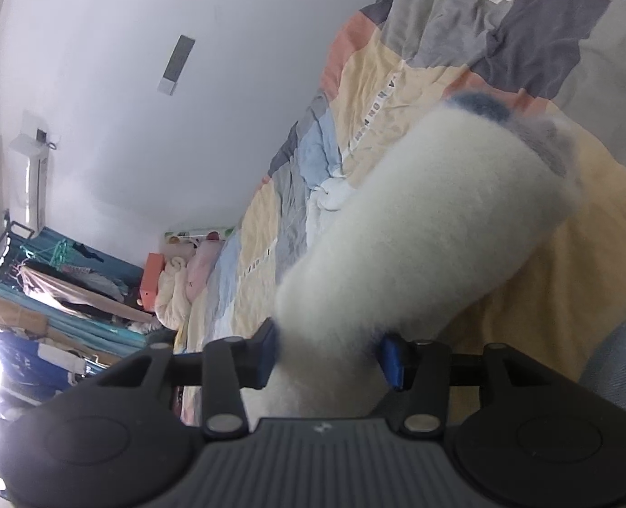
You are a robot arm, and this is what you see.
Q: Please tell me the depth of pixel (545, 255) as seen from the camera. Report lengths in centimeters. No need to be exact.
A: 20 cm
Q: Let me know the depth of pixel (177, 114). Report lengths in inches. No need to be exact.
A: 67 in
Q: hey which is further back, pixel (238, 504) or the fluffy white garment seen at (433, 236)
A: The fluffy white garment seen at (433, 236)
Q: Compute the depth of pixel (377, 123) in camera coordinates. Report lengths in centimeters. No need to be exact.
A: 52 cm
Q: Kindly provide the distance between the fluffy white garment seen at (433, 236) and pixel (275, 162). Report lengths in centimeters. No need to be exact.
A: 88 cm
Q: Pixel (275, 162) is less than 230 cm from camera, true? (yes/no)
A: Yes
